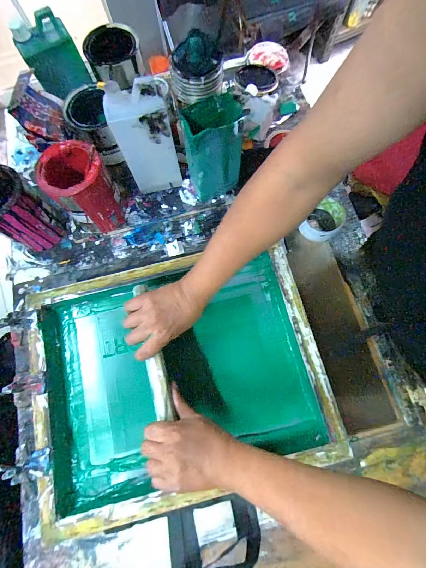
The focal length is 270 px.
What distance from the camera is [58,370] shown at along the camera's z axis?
0.501 metres

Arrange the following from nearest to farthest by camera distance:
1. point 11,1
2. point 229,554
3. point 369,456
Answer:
point 229,554 < point 369,456 < point 11,1

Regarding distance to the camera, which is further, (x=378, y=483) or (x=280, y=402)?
(x=280, y=402)

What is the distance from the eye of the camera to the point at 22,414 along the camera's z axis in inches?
20.06

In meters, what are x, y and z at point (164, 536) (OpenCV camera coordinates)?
(-0.081, 0.421, 0.463)

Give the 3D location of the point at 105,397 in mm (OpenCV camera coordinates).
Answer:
(-198, 208, 507)

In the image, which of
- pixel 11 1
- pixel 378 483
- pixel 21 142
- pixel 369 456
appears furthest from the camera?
pixel 11 1

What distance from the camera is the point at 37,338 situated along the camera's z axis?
0.502 metres

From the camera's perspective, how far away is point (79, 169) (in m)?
0.468

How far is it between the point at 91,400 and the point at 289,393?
0.363 meters

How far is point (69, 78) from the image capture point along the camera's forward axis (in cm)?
53.3

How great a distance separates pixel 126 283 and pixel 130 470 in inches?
12.97

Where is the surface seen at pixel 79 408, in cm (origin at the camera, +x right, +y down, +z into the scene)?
(-24.0, 22.4, 49.8)

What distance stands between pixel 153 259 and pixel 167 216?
0.098 meters

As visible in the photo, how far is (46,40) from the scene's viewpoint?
18.65 inches

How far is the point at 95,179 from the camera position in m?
0.462

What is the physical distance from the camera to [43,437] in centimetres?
45.9

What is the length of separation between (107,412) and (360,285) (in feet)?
1.784

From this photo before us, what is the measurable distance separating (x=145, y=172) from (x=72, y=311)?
12.32 inches

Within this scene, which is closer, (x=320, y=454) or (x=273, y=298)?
(x=320, y=454)

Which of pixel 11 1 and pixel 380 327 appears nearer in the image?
pixel 380 327

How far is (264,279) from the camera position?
553 millimetres

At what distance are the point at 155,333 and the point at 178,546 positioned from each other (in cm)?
35.8
